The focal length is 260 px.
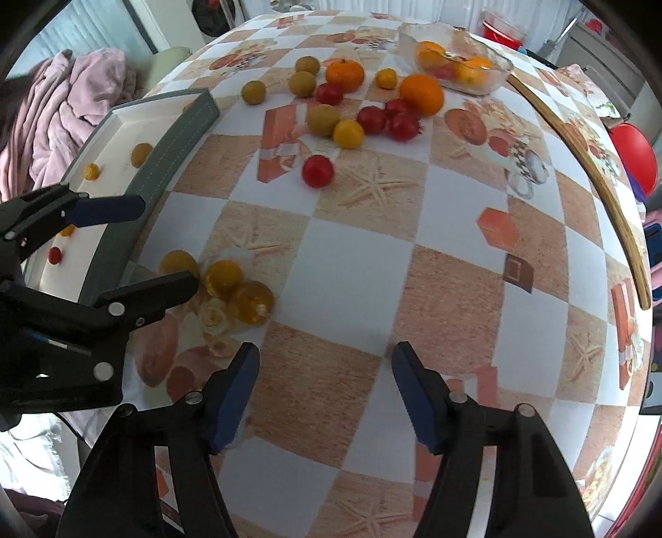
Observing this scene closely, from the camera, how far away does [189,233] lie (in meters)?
0.162

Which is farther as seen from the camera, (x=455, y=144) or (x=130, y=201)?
(x=455, y=144)

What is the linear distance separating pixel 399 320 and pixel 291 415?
7.7cm

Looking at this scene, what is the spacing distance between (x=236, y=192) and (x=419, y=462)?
208 mm

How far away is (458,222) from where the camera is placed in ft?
0.464

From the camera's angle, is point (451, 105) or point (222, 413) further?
point (451, 105)

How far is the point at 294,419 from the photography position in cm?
12.1

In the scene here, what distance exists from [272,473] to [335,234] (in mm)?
146

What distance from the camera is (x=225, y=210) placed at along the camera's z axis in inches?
6.40

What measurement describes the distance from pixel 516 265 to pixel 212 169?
23.3 centimetres

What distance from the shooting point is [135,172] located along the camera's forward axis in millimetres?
185

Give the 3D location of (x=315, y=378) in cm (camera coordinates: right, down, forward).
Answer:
(-0.5, 5.0, 12.6)

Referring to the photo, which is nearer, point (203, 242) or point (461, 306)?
point (461, 306)

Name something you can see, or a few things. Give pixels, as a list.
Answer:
- wooden stick (588, 164)
- pink blanket (62, 121)

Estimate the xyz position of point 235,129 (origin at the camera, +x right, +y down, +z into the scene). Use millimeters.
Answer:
(-80, -137, 188)

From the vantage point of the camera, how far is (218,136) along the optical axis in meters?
0.189

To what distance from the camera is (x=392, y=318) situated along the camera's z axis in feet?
0.429

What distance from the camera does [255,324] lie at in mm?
130
